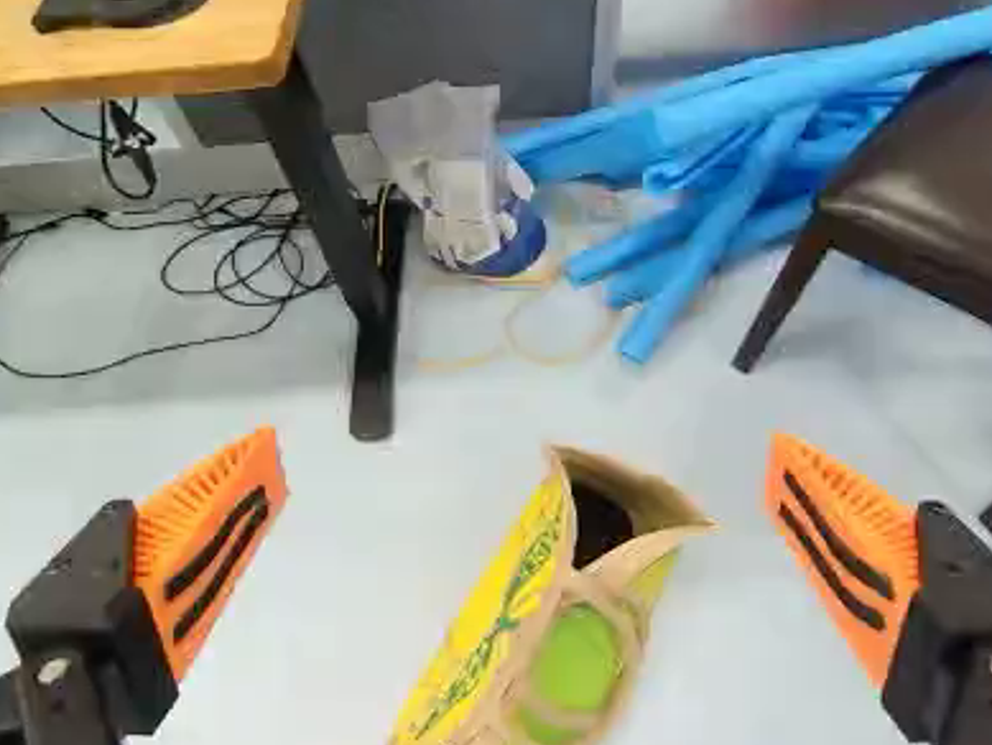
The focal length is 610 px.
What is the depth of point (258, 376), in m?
1.120
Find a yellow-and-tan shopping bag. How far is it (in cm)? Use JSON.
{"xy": [490, 646], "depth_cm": 64.8}
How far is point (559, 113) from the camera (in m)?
1.273
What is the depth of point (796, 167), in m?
1.149
